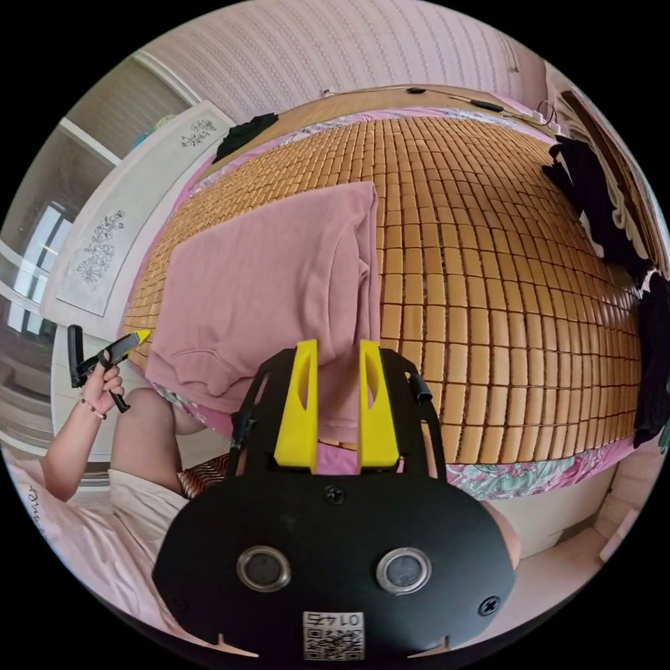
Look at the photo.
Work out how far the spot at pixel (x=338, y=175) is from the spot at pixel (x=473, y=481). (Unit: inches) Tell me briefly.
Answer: It's about 24.4 inches.
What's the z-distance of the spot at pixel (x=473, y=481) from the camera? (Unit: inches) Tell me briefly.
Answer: Around 6.6 inches.
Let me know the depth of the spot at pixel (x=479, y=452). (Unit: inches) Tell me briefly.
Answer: About 6.7 inches.
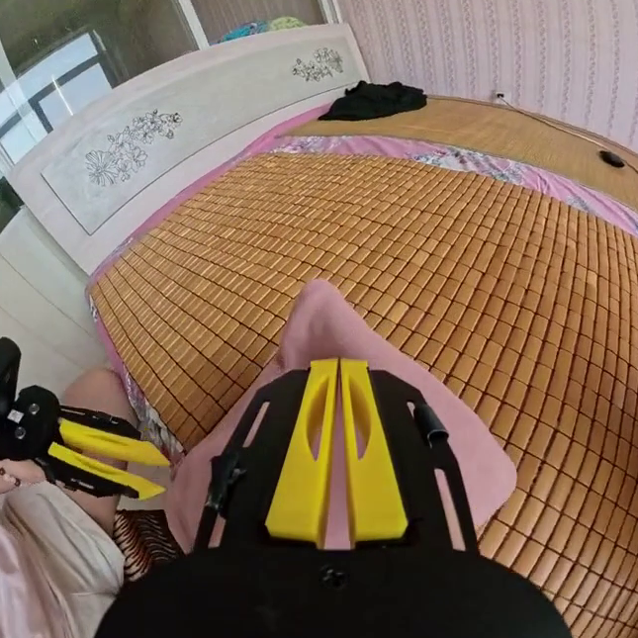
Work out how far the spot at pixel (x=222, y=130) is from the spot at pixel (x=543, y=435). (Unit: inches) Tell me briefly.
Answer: It's about 63.1 inches.
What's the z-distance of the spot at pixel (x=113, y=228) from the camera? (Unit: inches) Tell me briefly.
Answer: Around 40.8 inches.
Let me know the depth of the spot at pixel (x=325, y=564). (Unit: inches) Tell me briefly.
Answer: About 1.6 inches.
